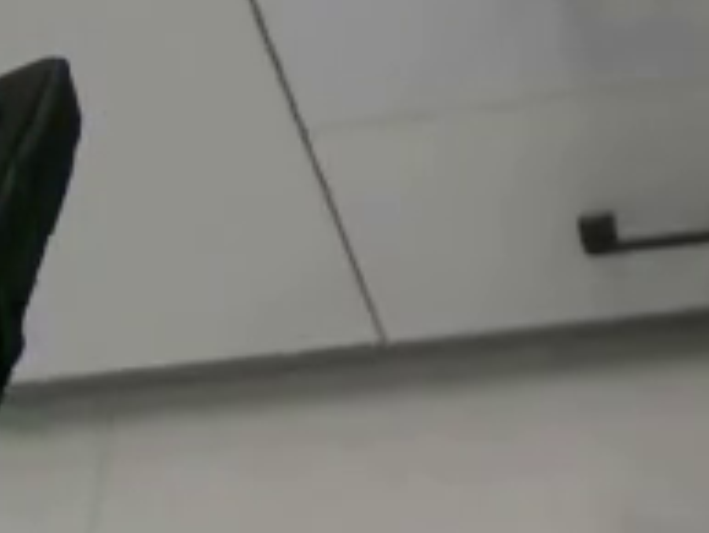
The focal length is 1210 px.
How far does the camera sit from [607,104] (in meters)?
0.596

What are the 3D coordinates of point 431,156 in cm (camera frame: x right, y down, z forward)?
(4.2, -5.8, 63.3)

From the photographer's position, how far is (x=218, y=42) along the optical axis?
0.573m

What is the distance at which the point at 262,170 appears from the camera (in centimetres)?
64.5

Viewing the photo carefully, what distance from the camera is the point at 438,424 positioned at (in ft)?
2.828

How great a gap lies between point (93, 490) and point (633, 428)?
386 mm

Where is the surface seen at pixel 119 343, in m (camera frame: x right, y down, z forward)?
(-0.145, 0.047, 0.779)

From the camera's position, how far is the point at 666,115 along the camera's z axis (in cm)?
60.2

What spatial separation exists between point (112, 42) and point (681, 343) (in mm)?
471

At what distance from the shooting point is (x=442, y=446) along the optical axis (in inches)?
33.59

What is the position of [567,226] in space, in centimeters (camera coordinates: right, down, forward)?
(12.1, -2.3, 67.6)

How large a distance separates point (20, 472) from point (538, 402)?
0.382 metres

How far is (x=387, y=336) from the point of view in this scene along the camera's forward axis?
30.28 inches

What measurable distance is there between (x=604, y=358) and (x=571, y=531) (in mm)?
126

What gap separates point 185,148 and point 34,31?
10.0cm

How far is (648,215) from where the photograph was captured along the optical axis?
66.5cm

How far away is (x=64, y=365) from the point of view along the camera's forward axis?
0.806 meters
